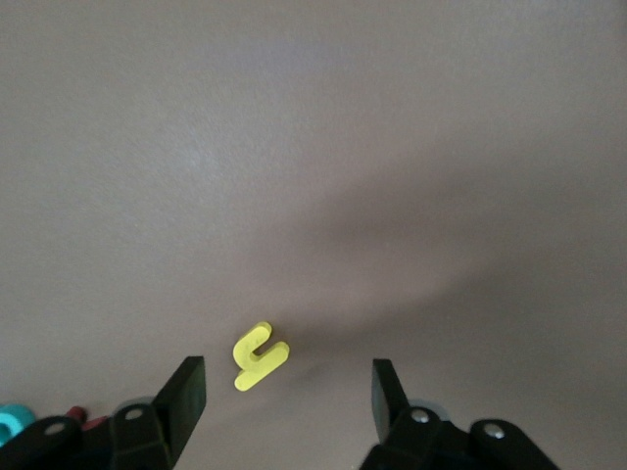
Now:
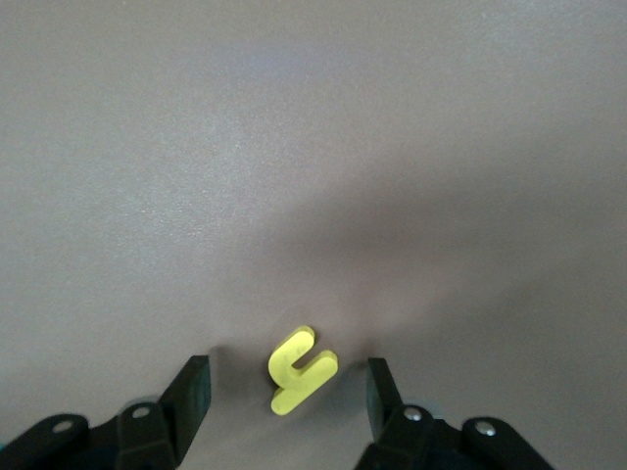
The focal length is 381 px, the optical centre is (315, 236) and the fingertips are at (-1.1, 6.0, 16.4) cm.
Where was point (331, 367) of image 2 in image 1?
[283, 355]
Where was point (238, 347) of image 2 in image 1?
[210, 336]
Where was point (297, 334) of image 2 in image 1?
[256, 328]
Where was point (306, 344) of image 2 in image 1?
[263, 336]
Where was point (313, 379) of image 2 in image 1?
[268, 364]
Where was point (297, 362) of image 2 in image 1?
[256, 350]
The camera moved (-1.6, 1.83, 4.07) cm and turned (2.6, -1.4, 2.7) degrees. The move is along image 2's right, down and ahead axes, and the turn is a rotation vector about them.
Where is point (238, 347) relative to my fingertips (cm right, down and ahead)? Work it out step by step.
In image 1: (210, 336)
Lens distortion: small
Without the rotation = (210, 336) rotated by (-2.6, 1.4, -2.7) degrees = (224, 359)
Disparity in x = 224 - 238 = -14 px
Pixels from centre = 224 - 315 = -91 px
Depth = (focal length * move right - pixels from centre * move ahead) / disparity = (381 * (-1.6) - (-91) * 4.07) / (-14) = (-609.6 - (-370.37)) / (-14) = -239.23 / (-14) = 17.1 cm
Right of the camera = (x - centre x) * depth / focal length = (238 - 315) * 17.1 / 381 = -3.5 cm
Down from the camera = (y - centre y) * depth / focal length = (347 - 236) * 17.1 / 381 = 5.0 cm
From the fingertips = (right, down, depth) - fingertips = (-3.5, 5.0, 17.1) - (-1.1, 6.0, 16.4) = (-2.4, -1.0, 0.7) cm
Between the fingers? maybe
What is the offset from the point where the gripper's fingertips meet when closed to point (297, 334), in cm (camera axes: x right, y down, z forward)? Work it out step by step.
In image 1: (256, 328)
Lens distortion: small
Without the rotation = (256, 328) rotated by (-2.6, 1.4, -2.7) degrees = (270, 349)
Disparity in x = 270 - 297 = -27 px
Pixels from centre = 270 - 315 = -45 px
Depth = (focal length * move right - pixels from centre * move ahead) / disparity = (381 * (-1.6) - (-45) * 4.07) / (-27) = (-609.6 - (-183.15)) / (-27) = -426.45 / (-27) = 15.8 cm
Right of the camera = (x - centre x) * depth / focal length = (297 - 315) * 15.8 / 381 = -0.7 cm
Down from the camera = (y - centre y) * depth / focal length = (334 - 236) * 15.8 / 381 = 4.1 cm
From the fingertips = (right, down, depth) - fingertips = (-0.7, 4.1, 15.8) - (-1.1, 6.0, 16.4) = (0.4, -1.9, -0.6) cm
Between the fingers? no
